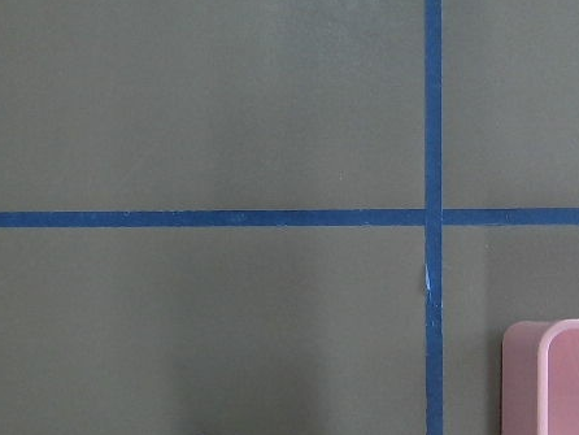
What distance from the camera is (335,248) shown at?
14.58 inches

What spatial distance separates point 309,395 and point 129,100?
0.721 ft

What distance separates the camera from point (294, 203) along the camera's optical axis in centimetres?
37.6

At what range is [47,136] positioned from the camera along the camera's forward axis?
39.7cm

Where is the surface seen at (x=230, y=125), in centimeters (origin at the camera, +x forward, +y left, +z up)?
(38.4, 3.7, 5.8)

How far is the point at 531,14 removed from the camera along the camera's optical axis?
1.210ft

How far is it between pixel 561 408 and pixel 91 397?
288mm

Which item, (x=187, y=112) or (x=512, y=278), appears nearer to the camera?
(x=512, y=278)

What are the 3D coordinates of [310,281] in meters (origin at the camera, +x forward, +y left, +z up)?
(0.370, -0.013, -0.039)

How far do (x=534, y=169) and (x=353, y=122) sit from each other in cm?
11.2

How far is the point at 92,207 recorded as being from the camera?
0.390 meters

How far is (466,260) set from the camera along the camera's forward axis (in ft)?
1.184

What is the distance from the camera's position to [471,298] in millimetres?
359

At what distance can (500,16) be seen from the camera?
0.371 m

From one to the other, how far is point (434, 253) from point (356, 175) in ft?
0.221

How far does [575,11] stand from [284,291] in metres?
0.246

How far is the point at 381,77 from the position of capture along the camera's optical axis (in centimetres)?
37.6

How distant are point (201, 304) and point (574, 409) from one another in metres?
0.232

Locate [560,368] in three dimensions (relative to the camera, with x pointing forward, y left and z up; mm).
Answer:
(349, -160, -89)

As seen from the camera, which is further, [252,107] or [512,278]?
[252,107]
